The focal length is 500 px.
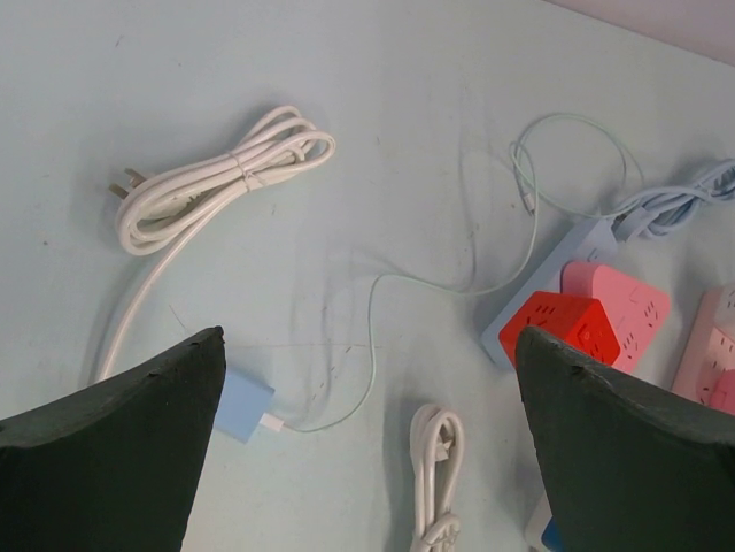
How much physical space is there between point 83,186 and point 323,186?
17.9 centimetres

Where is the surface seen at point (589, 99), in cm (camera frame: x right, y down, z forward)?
(24.3, -19.3, 53.5)

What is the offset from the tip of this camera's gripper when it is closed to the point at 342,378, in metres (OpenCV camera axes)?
(-0.020, 0.062, 0.244)

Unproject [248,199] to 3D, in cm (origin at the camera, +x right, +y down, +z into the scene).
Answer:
(-9.5, -6.1, 39.6)

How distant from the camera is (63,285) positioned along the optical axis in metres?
0.34

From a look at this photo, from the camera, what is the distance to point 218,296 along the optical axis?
0.38m

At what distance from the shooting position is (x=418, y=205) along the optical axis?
1.454 feet

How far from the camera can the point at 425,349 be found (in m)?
0.42

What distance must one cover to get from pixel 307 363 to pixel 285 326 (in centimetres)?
3.4

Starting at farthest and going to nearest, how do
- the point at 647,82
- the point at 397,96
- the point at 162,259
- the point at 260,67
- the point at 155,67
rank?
the point at 647,82 > the point at 397,96 > the point at 260,67 > the point at 155,67 > the point at 162,259

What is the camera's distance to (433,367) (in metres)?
0.42

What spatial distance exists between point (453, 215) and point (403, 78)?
13.8cm

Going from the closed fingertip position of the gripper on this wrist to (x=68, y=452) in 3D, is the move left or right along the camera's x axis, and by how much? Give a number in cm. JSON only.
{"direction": "left", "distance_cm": 4.6}

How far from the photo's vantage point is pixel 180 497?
0.380 ft

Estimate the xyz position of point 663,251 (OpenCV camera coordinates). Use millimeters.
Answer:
(321, -27, 528)

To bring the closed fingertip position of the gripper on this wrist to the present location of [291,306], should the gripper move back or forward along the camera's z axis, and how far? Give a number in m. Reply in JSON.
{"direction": "forward", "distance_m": 0.242}

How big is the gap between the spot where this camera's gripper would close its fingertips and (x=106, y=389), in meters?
0.07

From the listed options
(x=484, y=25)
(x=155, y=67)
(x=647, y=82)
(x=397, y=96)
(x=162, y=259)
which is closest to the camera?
(x=162, y=259)

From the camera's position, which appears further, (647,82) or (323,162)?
(647,82)

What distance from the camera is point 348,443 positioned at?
38.5 cm

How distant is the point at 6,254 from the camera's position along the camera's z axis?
337mm

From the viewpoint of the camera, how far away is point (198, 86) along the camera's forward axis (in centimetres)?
40.0

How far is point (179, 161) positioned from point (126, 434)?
1.087 feet

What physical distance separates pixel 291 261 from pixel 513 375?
8.74 inches

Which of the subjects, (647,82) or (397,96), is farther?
(647,82)

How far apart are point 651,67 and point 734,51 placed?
0.13 metres

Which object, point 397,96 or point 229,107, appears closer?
point 229,107
